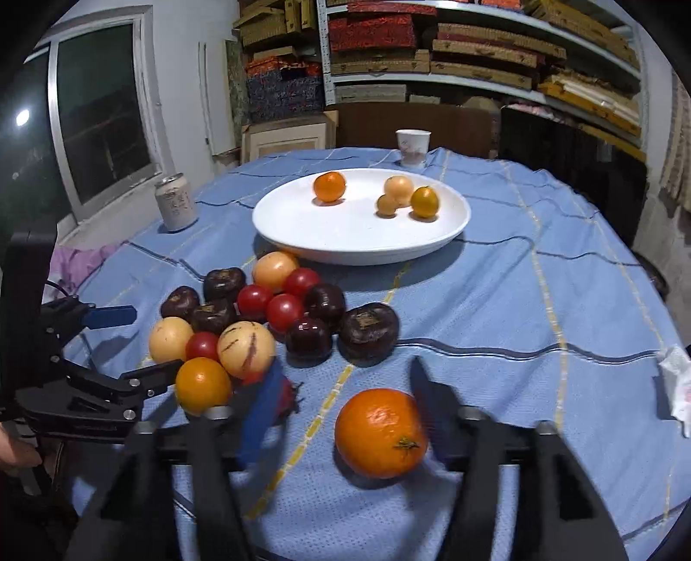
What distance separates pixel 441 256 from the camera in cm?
26.2

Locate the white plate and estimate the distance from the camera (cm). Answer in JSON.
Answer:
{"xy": [276, 215], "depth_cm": 31.8}

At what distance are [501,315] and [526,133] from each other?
1.249 metres

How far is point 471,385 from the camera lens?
150 millimetres

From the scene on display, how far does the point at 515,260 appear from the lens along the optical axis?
0.238 metres

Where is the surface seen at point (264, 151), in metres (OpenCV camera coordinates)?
(-0.503, -0.873, 1.406)

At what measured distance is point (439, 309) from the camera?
0.670 ft

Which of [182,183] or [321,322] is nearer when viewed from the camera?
[321,322]

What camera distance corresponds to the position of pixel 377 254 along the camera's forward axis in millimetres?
209

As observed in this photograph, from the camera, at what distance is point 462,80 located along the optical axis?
2.971 ft

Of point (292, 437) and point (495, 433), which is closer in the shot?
point (495, 433)

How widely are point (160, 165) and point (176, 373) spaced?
4.999 ft

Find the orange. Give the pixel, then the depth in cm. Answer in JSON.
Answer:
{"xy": [380, 433], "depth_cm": 9.4}

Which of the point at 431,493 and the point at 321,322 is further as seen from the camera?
the point at 321,322

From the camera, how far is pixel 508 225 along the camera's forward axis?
11.77 inches

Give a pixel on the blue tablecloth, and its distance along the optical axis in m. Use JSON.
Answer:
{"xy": [518, 302], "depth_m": 0.201}

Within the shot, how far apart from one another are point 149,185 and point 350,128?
112.5 centimetres

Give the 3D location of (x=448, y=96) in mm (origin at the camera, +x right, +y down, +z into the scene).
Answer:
(531, -1046, 1038)

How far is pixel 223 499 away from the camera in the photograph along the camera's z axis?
0.138ft

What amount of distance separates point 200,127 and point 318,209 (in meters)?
1.441
